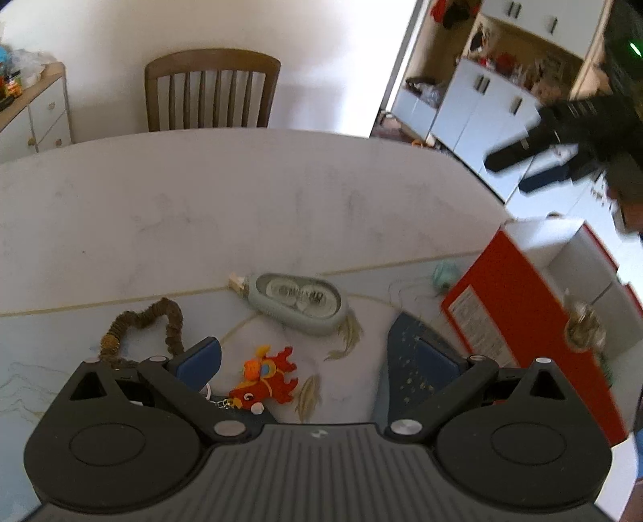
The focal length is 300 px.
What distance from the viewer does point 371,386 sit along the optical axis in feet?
0.717

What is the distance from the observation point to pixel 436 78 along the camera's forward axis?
8.130ft

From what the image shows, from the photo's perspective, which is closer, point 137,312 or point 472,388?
point 472,388

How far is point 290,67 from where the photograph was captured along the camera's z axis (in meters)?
0.954

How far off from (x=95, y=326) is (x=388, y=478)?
24.2 centimetres

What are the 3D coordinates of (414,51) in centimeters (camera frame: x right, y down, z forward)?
(94.0, -213.1, 230.4)

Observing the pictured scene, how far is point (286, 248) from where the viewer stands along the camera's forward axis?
29.2cm

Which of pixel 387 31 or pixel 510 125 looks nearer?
pixel 387 31

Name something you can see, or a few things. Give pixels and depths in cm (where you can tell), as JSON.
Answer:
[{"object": "grey tape dispenser", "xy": [297, 301], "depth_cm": 23.9}, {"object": "open box", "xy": [534, 317], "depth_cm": 18.9}, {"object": "small red toy", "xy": [263, 382], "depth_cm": 19.0}, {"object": "pale mat", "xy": [60, 333]}, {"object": "brown scrunchie", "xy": [138, 323], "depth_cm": 19.6}, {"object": "worktop", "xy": [241, 193], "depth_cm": 33.2}]

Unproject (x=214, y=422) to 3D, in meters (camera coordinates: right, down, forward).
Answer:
(-0.025, 0.037, 0.062)

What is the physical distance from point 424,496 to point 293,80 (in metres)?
1.239

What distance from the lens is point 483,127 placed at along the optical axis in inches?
74.69

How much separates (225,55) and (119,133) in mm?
494

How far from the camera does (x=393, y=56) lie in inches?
40.49

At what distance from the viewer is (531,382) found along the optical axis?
2.65 inches

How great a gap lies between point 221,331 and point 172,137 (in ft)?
1.064

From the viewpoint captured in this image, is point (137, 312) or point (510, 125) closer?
point (137, 312)

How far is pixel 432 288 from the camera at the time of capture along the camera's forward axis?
30.4cm
